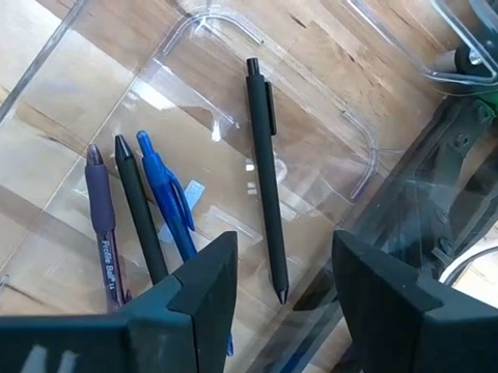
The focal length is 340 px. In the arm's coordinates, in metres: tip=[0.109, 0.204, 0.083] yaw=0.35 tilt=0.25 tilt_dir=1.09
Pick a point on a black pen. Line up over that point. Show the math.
Black pen: at (265, 177)
Going straight down, the gripper lands at: (246, 188)
Gap right in the image ≈ 0.010 m
Gap up in the image ≈ 0.007 m
Image right, in the arm's axes = (cos(yaw), sin(yaw)) = (cos(0.35), sin(0.35)) = (0.939, 0.343)
Image up, in the arm's axes = (-sin(yaw), cos(yaw)) = (-0.343, 0.939)
Move = gap right * image right + gap up * image up = 0.010 * (0.939, 0.343) + 0.007 * (-0.343, 0.939) = (0.007, 0.010) m
Goal = tip + move = (0.109, 0.204) + (0.007, 0.010) = (0.116, 0.214) m
Distance to move = sqrt(0.007^2 + 0.010^2) = 0.012 m
Lined up already (within 0.02 m)? 0.012 < 0.02, so yes
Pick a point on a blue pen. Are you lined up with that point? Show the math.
Blue pen: at (163, 197)
Going straight down, the gripper lands at: (246, 188)
Gap right in the image ≈ -0.048 m
Gap up in the image ≈ -0.002 m
Image right, in the arm's axes = (cos(yaw), sin(yaw)) = (cos(0.35), sin(0.35)) = (0.939, 0.343)
Image up, in the arm's axes = (-sin(yaw), cos(yaw)) = (-0.343, 0.939)
Move = gap right * image right + gap up * image up = -0.048 * (0.939, 0.343) + (-0.002) * (-0.343, 0.939) = (-0.044, -0.018) m
Goal = tip + move = (0.109, 0.204) + (-0.044, -0.018) = (0.065, 0.186) m
Distance to move = sqrt((-0.044)^2 + (-0.018)^2) = 0.048 m
Lined up (within 0.02 m)? 0.048 >= 0.02, so no
